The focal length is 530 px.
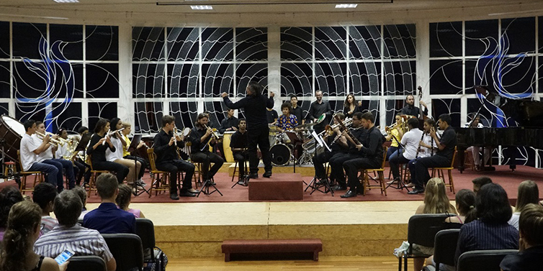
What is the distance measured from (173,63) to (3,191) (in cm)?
1027

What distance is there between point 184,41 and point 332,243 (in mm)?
8611

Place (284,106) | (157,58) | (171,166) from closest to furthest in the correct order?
(171,166), (284,106), (157,58)

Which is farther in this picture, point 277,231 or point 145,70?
point 145,70

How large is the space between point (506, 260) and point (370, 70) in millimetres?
10814

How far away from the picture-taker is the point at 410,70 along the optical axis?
1295 cm

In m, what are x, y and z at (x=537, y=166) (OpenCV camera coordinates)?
(6.08, 0.71, 12.06)

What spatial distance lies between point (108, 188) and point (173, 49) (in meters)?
9.74

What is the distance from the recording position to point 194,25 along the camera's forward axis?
1314cm

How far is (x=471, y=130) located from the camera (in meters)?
10.1

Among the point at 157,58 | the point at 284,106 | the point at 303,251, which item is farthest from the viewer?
the point at 157,58

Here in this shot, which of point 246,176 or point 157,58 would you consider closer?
point 246,176

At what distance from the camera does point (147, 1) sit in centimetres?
1140

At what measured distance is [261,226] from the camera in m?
5.86

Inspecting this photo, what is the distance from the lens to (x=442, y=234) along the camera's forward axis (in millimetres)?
3546

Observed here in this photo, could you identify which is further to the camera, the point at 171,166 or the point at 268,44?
the point at 268,44

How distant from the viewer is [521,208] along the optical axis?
12.4 feet

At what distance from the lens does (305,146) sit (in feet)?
34.9

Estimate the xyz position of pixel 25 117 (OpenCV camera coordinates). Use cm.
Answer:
(-562, -41, 1210)

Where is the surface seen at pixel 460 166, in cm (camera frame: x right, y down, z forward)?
(394, 65, 1102)

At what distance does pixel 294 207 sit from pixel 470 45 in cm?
780

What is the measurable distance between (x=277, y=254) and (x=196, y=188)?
3.37m

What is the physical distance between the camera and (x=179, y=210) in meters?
6.80
